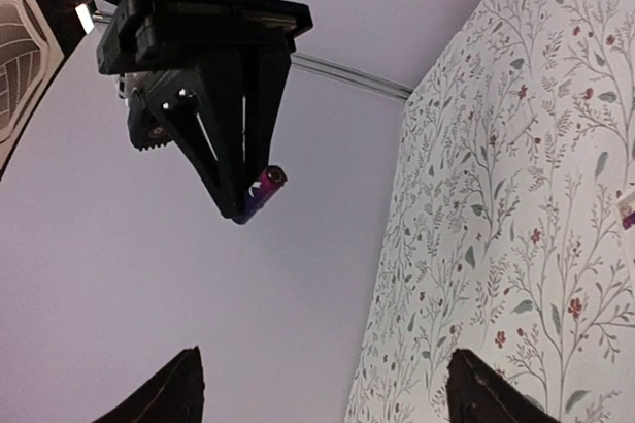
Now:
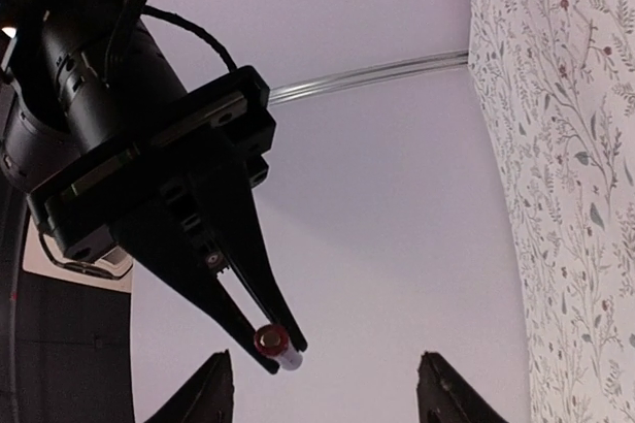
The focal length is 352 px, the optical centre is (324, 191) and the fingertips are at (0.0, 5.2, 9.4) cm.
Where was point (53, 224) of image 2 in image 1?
[149, 22]
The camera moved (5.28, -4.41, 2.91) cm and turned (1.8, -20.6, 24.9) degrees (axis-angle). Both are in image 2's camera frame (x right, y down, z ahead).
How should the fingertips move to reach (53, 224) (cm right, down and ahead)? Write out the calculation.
Match in image 1: (149, 22)
Lens distortion: too large to triangulate
Depth by eye: about 9.2 cm
Right of the camera: about -8.9 cm
Down from the camera: about 1.1 cm
Offset = (right, down, depth) - fingertips = (-8.9, 1.1, 9.2) - (0.0, 5.2, 9.4) = (-8.9, -4.1, -0.2) cm
Is that point where the fingertips would close? no
